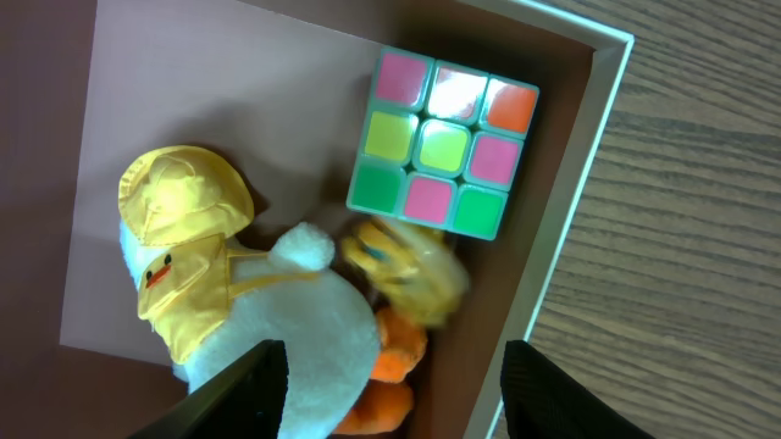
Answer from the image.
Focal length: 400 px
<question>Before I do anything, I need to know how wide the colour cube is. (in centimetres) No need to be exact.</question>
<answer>roughly 6 cm</answer>
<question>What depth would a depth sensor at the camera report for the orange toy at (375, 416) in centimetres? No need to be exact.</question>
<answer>roughly 18 cm</answer>
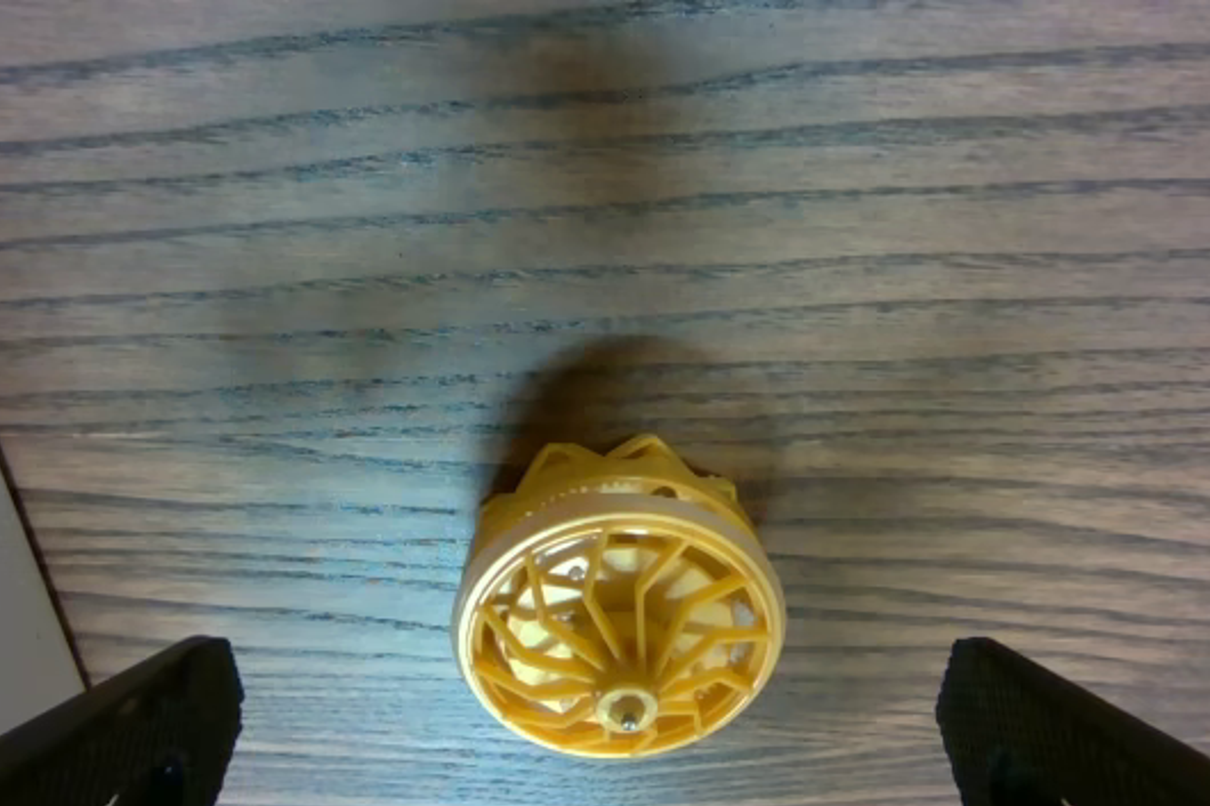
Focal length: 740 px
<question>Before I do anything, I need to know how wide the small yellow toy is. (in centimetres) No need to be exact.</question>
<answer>roughly 5 cm</answer>
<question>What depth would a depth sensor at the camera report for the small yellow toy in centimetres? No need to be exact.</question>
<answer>roughly 11 cm</answer>
